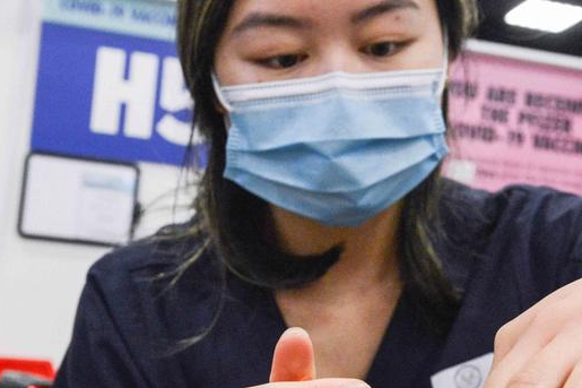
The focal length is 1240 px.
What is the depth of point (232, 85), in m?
0.808
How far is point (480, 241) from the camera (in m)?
0.849
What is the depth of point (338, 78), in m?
0.787
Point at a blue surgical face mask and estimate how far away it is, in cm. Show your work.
Pixel: (335, 140)
Edges: (228, 152), (443, 129)
Apparent span = √((443 − 228)² + (152 − 129)²) = 216 px
True span ≈ 14.0 cm
Distance = focal length × true span / apparent span = 1240 × 14.0 / 216 = 80.4 cm
